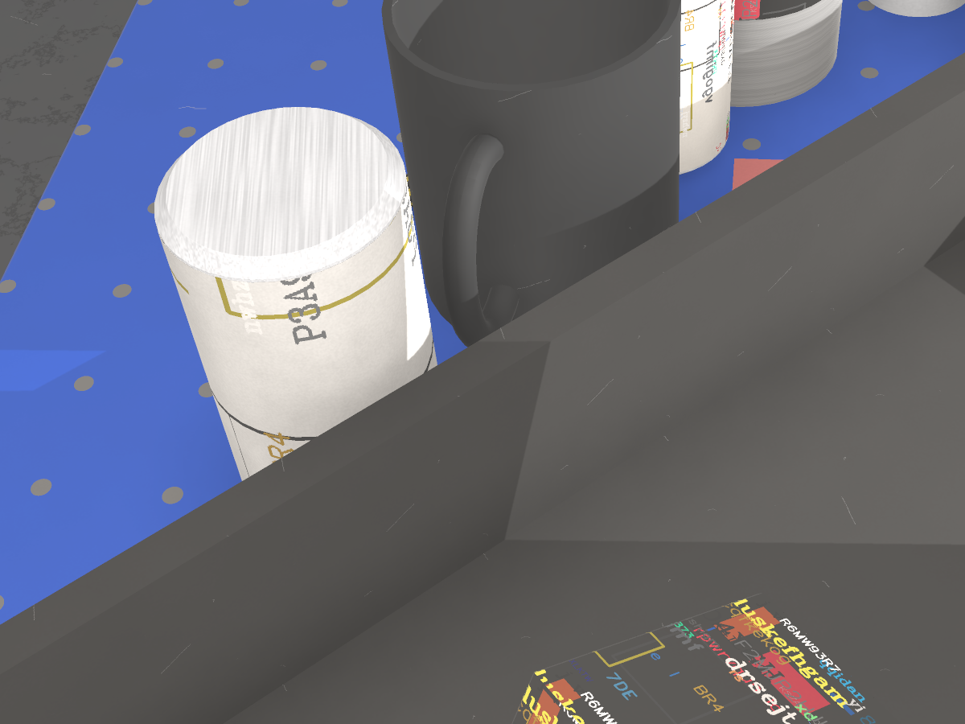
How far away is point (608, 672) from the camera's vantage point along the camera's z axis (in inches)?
12.65

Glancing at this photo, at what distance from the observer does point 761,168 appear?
533mm

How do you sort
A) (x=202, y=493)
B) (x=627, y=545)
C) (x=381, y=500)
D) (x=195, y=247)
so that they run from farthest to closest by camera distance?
1. (x=202, y=493)
2. (x=627, y=545)
3. (x=381, y=500)
4. (x=195, y=247)

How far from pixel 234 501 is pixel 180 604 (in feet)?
0.094

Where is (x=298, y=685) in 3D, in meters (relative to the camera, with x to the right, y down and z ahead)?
(-0.052, 0.091, 0.426)

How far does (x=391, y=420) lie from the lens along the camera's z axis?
39.4cm

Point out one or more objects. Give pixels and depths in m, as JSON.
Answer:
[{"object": "can", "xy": [295, 273], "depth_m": 0.371}]

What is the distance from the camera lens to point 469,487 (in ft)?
1.395

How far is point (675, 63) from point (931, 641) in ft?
0.599

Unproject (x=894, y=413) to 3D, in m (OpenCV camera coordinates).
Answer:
(0.129, 0.016, 0.473)

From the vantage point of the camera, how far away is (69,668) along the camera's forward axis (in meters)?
0.366

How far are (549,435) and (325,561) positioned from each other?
7.6cm

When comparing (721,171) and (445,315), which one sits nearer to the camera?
(445,315)

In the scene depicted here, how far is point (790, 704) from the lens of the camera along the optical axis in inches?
13.00

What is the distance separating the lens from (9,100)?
1.639 meters

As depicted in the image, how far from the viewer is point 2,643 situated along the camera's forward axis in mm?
358

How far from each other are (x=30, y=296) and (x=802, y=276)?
0.274m
